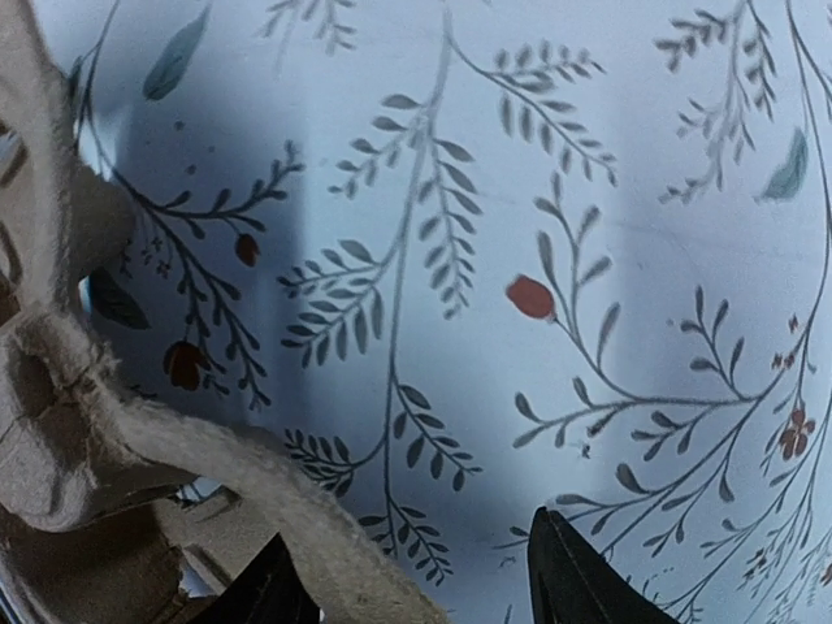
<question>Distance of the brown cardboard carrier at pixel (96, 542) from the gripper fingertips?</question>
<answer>8.8 cm</answer>
